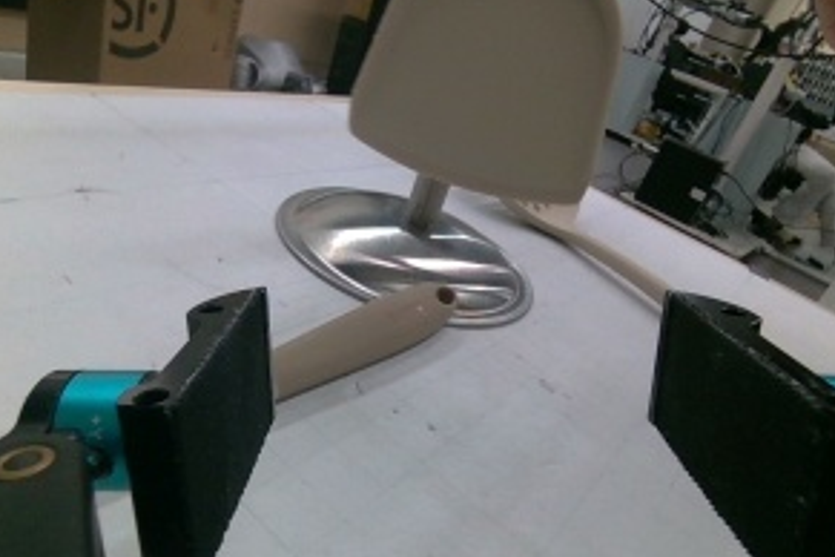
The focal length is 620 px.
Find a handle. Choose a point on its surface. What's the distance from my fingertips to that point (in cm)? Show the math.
Where the fingertips would meet: pixel (462, 338), depth ≈ 11.2 cm
Handle: pixel (397, 320), depth ≈ 25.6 cm
Ahead = object depth − fingertip depth = 25.6 − 11.2 = 14.4 cm
Right of the fingertips ≈ -1.3 cm
Down from the fingertips ≈ 0.1 cm
Distance = √(ahead² + right² + down²) = √(14.4² + (-1.3)² + 0.1²) = 14.5 cm
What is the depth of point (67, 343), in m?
0.20
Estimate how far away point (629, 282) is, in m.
0.41
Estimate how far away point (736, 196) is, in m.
2.93
